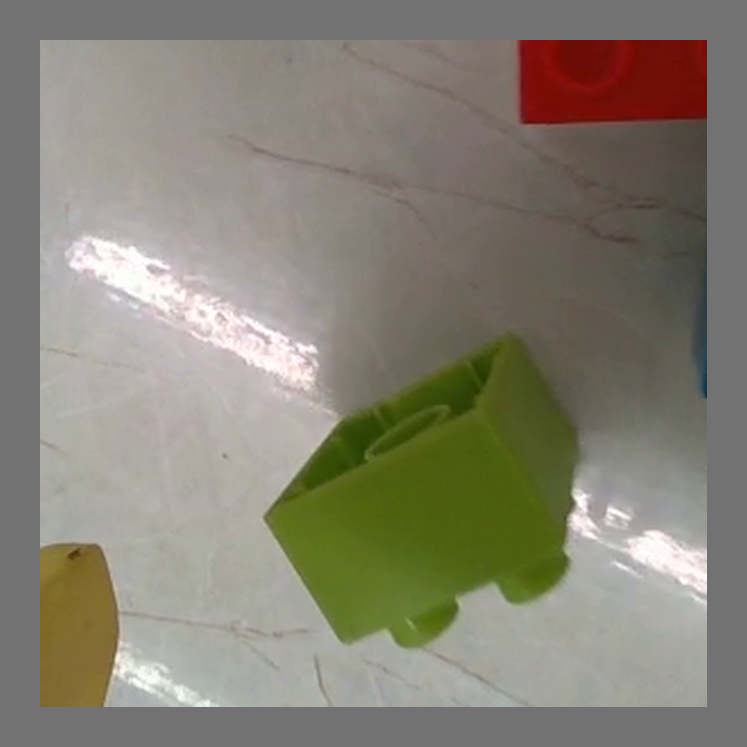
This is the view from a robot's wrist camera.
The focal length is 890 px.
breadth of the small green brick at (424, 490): 4.1 cm.
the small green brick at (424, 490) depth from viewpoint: 10.2 cm.
